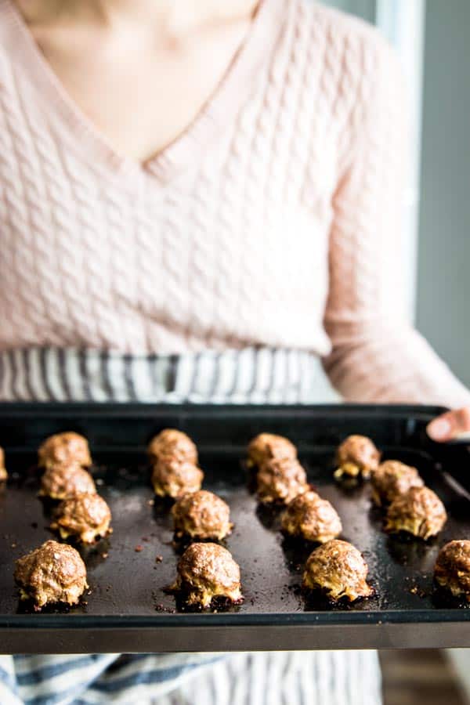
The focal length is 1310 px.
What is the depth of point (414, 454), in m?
0.988
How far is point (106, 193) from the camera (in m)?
1.061
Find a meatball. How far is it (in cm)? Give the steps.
Position in the image: (51, 575)
Endpoints: (15, 578), (85, 571)
Span in the image = sqrt((85 - 15)**2 + (578 - 571)**2) = 70 px
Physical span ~ 4.0 cm
Distance from the camera = focal length * physical span / span in the image = 1310 * 4.0 / 70 = 74.9 cm
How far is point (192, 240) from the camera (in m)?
1.080
